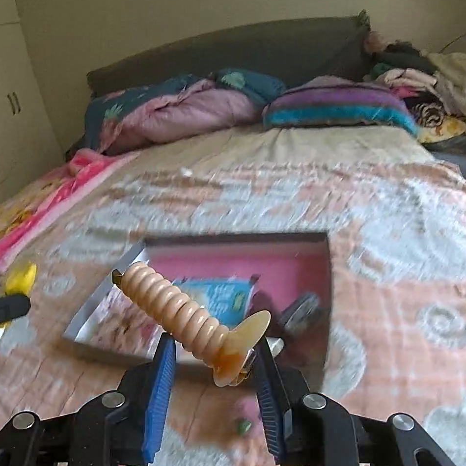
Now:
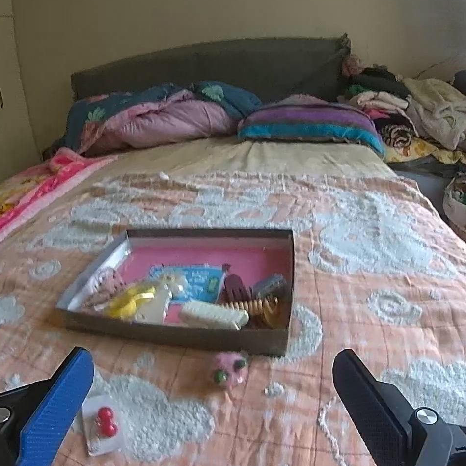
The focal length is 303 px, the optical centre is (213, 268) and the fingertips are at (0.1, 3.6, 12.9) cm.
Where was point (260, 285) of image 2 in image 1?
[293, 306]
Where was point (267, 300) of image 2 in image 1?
[301, 324]
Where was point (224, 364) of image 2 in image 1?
[248, 411]
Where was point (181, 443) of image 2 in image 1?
out of view
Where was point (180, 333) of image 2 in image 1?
[199, 369]
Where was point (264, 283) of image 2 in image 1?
[296, 302]
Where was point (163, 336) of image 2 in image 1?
[181, 370]
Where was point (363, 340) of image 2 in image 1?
[411, 370]
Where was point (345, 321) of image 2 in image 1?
[391, 346]
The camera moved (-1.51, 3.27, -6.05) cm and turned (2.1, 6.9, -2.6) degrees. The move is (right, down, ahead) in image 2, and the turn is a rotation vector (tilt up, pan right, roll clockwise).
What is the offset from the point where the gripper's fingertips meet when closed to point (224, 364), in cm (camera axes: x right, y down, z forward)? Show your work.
Same point in image 1: (248, 411)
Lens distortion: too large to triangulate
Estimated depth ≈ 28.2 cm
Right of the camera ≈ 1.1 cm
Down from the camera ≈ 9.3 cm
Offset = (right, down, depth) - fingertips = (1.1, 9.3, 28.2) - (0.1, 3.6, 12.9) = (1.0, 5.7, 15.3) cm
If I closed now, would that point be between the fingertips? no
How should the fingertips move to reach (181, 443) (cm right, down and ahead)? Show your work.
Same point in image 1: out of view, so can't triangulate
Estimated depth ≈ 24.8 cm
Right of the camera ≈ -2.9 cm
Down from the camera ≈ 16.4 cm
Offset = (right, down, depth) - fingertips = (-2.9, 16.4, 24.8) - (0.1, 3.6, 12.9) = (-3.0, 12.8, 11.9) cm
If I closed now, would that point be between the fingertips? no
